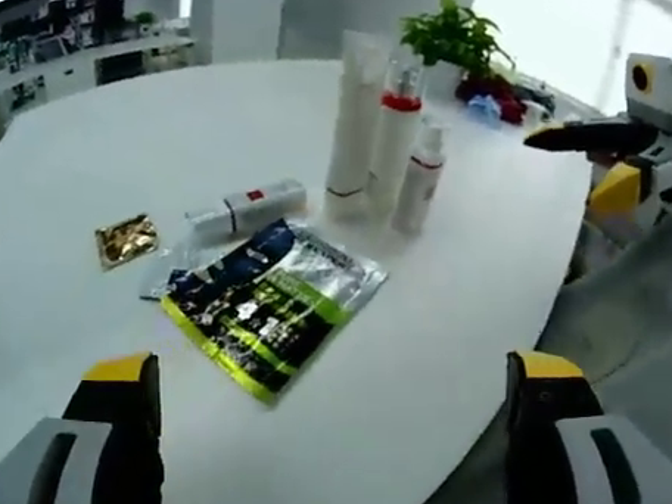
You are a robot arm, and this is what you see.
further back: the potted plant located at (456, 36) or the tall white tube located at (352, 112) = the potted plant
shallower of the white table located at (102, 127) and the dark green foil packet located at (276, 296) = the dark green foil packet
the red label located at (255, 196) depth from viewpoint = 28.8 centimetres
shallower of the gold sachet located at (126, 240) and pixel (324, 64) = the gold sachet located at (126, 240)
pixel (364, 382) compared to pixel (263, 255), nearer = pixel (364, 382)
